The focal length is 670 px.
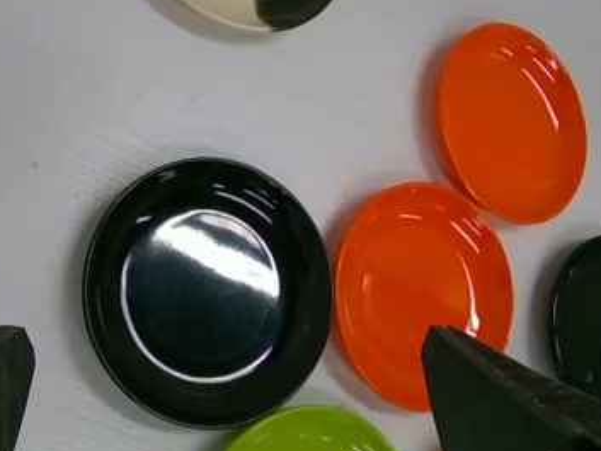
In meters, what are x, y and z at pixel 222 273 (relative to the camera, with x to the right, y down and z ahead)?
(-0.045, 0.028, 0.381)

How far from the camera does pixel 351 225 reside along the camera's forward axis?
0.417 metres

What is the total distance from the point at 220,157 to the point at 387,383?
0.175 meters

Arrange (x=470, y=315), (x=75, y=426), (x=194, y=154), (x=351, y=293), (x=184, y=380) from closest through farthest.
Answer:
(x=75, y=426), (x=184, y=380), (x=194, y=154), (x=351, y=293), (x=470, y=315)

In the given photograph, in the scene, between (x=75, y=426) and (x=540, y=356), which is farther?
(x=540, y=356)

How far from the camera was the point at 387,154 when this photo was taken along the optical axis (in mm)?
457

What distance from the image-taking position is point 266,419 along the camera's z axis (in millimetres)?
372

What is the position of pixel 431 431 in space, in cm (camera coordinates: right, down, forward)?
(8.7, 13.8, 44.5)

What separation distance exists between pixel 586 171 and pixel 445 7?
180mm

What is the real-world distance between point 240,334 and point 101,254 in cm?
9.3

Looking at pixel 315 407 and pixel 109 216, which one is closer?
pixel 109 216

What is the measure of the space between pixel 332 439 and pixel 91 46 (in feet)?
0.871

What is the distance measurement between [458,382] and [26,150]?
277 mm

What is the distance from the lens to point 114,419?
0.340 metres

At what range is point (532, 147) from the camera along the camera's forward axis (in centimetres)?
52.4

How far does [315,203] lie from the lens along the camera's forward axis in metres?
0.423

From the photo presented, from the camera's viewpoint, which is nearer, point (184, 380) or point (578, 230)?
point (184, 380)

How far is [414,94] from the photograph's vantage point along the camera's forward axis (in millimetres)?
477

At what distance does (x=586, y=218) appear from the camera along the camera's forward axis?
21.77 inches

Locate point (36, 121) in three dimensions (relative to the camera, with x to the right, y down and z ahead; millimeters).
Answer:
(-138, -54, 342)

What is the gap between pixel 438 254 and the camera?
1.517ft

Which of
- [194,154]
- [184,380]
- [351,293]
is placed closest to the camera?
[184,380]

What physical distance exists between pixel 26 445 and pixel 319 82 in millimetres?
277
